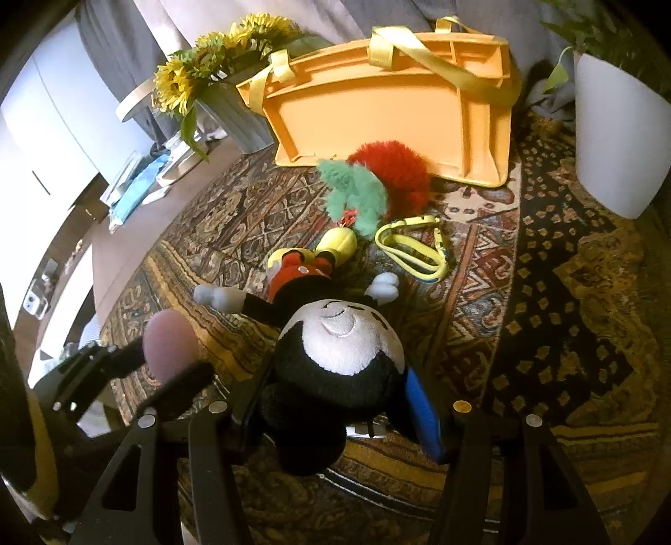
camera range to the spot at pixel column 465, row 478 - 4.6 cm
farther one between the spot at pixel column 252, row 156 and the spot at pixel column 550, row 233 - The spot at pixel column 252, row 156
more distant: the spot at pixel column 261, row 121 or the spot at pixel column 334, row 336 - The spot at pixel column 261, row 121
